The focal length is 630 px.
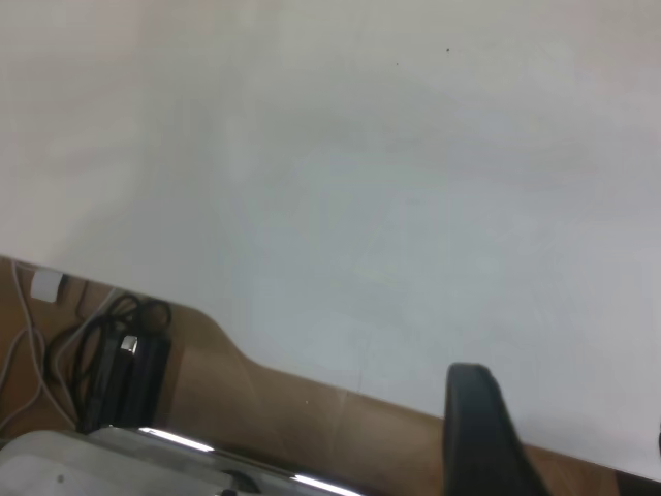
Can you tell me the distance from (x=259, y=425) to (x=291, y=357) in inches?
37.48

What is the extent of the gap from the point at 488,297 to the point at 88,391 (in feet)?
3.784

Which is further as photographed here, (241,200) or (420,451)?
(420,451)

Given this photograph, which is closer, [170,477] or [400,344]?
[400,344]

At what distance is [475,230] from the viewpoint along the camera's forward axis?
0.424 m

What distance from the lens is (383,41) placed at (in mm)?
465

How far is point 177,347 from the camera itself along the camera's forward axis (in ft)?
4.524

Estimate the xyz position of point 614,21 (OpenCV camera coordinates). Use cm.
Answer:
(20.3, -16.3, 44.5)

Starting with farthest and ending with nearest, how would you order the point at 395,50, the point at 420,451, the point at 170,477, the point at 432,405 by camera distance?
the point at 420,451 > the point at 170,477 > the point at 395,50 > the point at 432,405

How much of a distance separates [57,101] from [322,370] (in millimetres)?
293

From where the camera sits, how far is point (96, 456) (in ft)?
2.503

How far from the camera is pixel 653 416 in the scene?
38.3 centimetres

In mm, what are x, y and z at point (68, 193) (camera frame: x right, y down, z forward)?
(-191, -44, 471)

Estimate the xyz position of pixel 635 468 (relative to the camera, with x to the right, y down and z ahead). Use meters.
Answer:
(0.185, 0.129, 0.378)

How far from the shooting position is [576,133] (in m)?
0.430

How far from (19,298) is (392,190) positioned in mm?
1295

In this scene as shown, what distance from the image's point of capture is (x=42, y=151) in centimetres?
48.3

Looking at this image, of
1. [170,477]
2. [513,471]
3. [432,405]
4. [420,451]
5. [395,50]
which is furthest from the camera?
[420,451]

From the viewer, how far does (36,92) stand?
49.6cm

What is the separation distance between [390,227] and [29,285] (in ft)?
4.218

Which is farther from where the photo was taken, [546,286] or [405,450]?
[405,450]

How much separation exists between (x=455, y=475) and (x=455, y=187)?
0.362 m

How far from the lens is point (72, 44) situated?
50.2 cm
